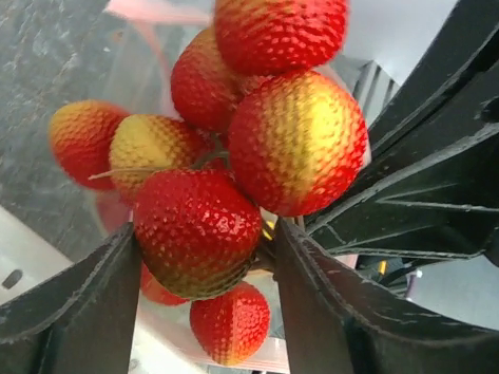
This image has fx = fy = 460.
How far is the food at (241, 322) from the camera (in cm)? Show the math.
Actual size ≈ 3.5 cm
Endpoints: (197, 340), (269, 311)
Apparent size = √((269 - 197)² + (340 - 311)²) = 78 px
Depth = focal length × actual size / apparent size = 460 × 3.5 / 78 = 20.6 cm
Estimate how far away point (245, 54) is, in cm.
12.1
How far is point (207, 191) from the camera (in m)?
0.126
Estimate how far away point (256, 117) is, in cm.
11.7
